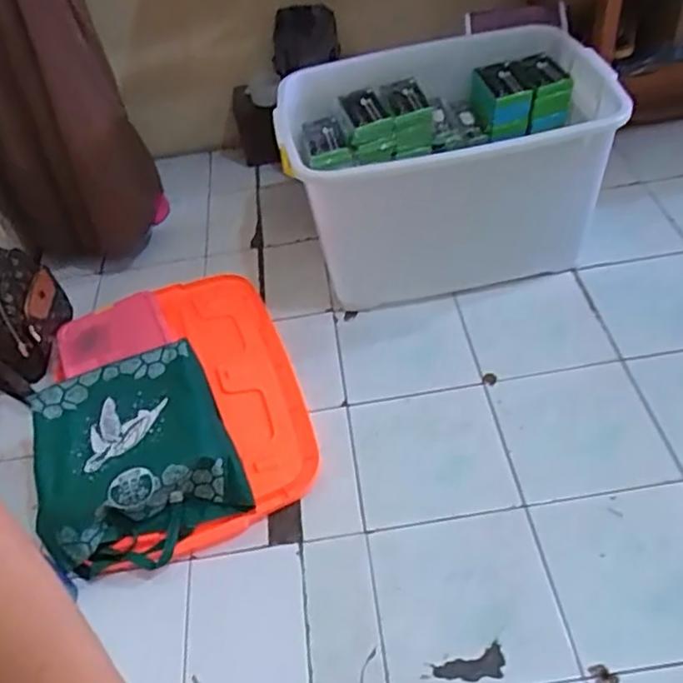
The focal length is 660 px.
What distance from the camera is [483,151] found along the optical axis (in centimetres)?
127.1

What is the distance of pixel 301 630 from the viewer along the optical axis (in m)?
1.10

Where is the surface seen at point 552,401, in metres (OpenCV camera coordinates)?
(0.435, 0.124, 1.353)

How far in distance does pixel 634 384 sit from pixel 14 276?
132.0 centimetres

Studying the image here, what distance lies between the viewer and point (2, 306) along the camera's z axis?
1373mm

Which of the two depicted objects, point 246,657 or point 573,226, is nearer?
point 246,657

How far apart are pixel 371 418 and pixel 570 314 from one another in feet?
1.70

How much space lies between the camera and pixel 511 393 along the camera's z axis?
4.518 feet

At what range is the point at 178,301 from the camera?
161.7 centimetres

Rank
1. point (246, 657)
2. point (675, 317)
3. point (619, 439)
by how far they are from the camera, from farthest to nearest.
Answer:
point (675, 317) > point (619, 439) > point (246, 657)

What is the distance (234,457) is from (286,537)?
0.575 ft

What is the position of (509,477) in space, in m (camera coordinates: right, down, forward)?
(0.316, 0.256, 1.237)

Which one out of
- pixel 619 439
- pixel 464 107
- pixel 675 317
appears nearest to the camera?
pixel 619 439

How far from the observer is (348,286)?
1.57m

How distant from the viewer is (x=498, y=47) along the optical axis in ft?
5.24

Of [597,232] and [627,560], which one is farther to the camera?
[597,232]

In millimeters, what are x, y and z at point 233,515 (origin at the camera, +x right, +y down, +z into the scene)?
(-200, 323, 1220)

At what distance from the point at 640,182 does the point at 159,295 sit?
133.9cm

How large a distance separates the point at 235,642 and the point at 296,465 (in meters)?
0.34

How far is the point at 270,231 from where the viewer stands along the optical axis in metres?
1.81

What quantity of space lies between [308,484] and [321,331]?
0.40 metres

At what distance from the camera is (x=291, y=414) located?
4.529 feet

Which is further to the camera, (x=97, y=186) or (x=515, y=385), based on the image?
(x=97, y=186)
